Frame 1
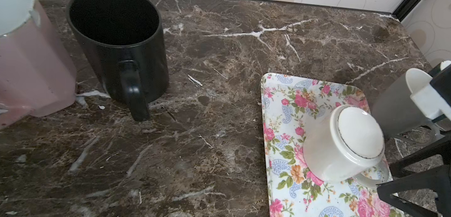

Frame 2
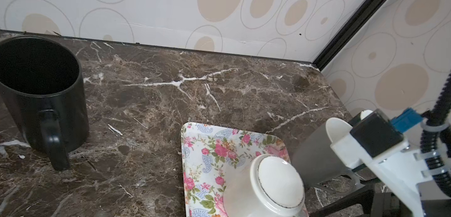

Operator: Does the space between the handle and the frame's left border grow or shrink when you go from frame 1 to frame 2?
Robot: Shrink.
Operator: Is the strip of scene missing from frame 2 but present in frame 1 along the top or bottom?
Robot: Bottom.
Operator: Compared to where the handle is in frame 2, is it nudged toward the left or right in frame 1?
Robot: Right.
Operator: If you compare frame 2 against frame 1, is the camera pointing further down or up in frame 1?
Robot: Down.
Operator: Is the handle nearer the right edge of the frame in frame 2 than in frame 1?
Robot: No.
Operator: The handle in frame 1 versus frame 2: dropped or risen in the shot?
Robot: Risen.
